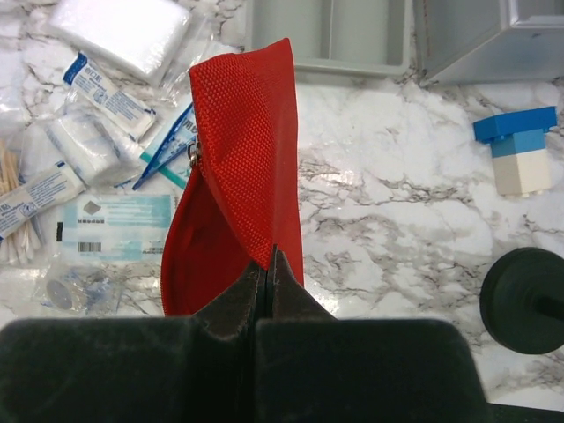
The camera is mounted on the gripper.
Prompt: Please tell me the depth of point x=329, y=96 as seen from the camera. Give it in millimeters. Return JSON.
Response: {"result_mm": 328}

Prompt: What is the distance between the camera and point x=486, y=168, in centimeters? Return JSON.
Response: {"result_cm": 35.1}

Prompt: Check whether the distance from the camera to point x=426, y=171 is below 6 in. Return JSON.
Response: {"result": false}

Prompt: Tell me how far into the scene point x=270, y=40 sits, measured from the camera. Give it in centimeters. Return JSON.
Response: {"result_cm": 31.9}

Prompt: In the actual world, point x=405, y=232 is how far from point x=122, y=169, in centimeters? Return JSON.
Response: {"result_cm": 27.1}

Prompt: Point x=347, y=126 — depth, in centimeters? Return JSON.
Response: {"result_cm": 33.2}

